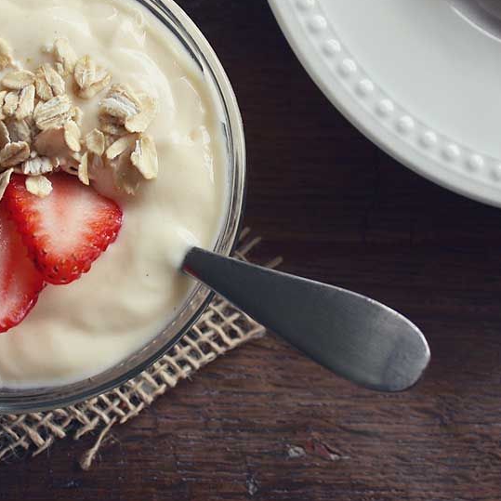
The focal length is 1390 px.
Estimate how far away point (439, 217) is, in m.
0.405
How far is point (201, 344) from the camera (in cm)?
39.7
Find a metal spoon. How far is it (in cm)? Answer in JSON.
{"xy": [321, 321], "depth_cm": 31.7}
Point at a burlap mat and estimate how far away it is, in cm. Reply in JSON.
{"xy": [69, 418], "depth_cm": 39.2}
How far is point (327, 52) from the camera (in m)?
0.377
